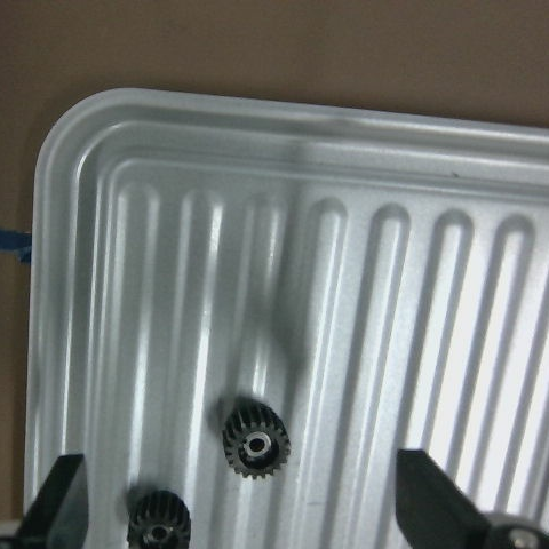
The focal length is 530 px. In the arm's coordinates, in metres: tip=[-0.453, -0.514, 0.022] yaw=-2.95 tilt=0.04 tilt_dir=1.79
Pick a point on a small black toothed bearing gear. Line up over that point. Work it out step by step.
Small black toothed bearing gear: at (256, 443)
Spot straight below the gripper: (237, 453)
Offset right in the picture ~ 0.007 m
Offset up in the picture ~ 0.001 m
Picture right, in the arm's axes = (cos(yaw), sin(yaw)) = (cos(-2.95), sin(-2.95)) = (-0.982, -0.190)
Picture up, in the arm's axes = (-sin(yaw), cos(yaw)) = (0.190, -0.982)
Move = offset right * picture right + offset up * picture up = 0.007 * (-0.982, -0.190) + 0.001 * (0.190, -0.982) = (-0.007, -0.002) m
New position = tip + move = (-0.453, -0.514) + (-0.007, -0.002) = (-0.460, -0.516) m
Length of the move = sqrt((-0.007)**2 + (-0.002)**2) = 0.007 m
Already lined up (within 0.02 m)? 0.007 < 0.02, so yes
